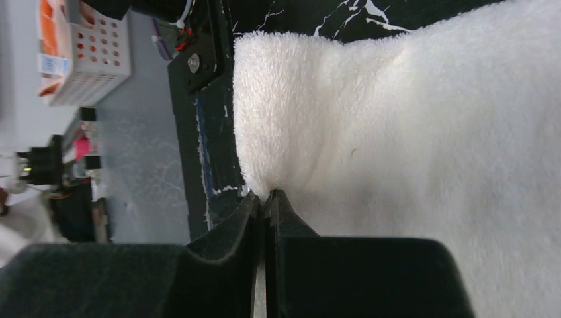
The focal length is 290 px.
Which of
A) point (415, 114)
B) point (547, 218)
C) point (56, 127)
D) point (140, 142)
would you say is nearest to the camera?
point (547, 218)

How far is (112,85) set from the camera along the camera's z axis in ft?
1.649

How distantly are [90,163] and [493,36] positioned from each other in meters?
0.721

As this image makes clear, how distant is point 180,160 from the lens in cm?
34.3

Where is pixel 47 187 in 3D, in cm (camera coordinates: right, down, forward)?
(-73.2, 7.9, 88.9)

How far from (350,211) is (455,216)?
5.2 centimetres

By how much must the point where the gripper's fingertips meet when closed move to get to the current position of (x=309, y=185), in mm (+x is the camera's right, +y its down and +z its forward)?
(24, -4, 8)

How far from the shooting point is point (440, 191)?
0.427 ft

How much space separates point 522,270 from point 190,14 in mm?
328

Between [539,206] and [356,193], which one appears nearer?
[539,206]

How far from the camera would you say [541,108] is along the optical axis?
0.348ft

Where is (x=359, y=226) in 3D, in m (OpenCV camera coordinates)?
(0.044, 0.036, 0.160)

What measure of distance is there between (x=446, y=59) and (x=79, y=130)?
77.5 centimetres

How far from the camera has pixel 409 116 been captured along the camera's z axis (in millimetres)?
140

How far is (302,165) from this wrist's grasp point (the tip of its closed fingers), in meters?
0.025

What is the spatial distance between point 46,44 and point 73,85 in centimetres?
13.2

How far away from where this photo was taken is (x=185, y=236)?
34.5 centimetres

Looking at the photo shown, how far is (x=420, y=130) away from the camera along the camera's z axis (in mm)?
137

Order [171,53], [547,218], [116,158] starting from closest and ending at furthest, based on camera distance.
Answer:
[547,218], [171,53], [116,158]

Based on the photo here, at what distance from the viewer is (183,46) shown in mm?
316

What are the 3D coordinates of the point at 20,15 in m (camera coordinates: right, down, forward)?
(-1.625, -0.911, 1.775)

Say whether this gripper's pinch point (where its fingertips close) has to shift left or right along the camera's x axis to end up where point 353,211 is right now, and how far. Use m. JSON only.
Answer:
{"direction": "right", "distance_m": 0.049}

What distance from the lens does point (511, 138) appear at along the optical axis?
0.367 ft

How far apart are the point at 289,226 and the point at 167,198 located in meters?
0.326

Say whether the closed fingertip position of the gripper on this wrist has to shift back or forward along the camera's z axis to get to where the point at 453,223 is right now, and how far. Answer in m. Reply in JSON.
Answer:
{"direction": "back", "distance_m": 0.023}

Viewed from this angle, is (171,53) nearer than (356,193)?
No

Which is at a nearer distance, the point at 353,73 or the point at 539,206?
the point at 539,206
